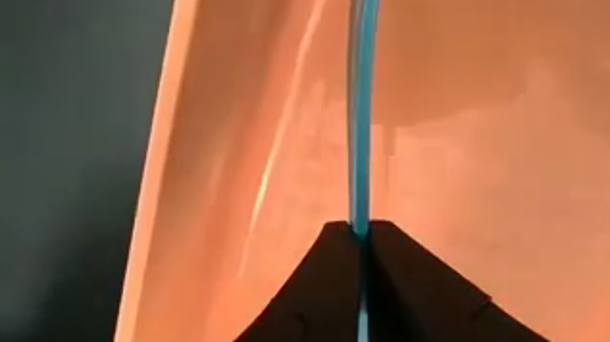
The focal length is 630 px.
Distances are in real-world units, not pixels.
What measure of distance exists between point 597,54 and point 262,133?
0.07 metres

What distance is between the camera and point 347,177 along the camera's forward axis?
147 mm

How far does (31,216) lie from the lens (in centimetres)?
17.2

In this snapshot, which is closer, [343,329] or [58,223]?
[343,329]

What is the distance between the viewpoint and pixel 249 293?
168mm

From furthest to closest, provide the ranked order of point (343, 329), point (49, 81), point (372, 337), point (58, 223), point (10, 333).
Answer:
point (10, 333) → point (58, 223) → point (49, 81) → point (372, 337) → point (343, 329)

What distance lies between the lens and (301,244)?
0.16 metres

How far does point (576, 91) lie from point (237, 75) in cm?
7.2

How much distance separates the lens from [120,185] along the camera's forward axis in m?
0.16

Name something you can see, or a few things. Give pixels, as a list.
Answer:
- teal-blue spoon (364, 39)

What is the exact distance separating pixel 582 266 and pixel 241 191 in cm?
8.3

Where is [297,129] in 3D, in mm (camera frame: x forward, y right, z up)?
(144, -2, 10)

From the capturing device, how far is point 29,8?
0.14m

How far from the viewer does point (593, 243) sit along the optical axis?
14.5 centimetres

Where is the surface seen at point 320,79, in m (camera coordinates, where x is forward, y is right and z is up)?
(0.138, 0.003, 0.020)

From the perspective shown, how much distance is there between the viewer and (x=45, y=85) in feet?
0.49

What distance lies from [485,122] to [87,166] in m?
0.10

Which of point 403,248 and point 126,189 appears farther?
point 126,189
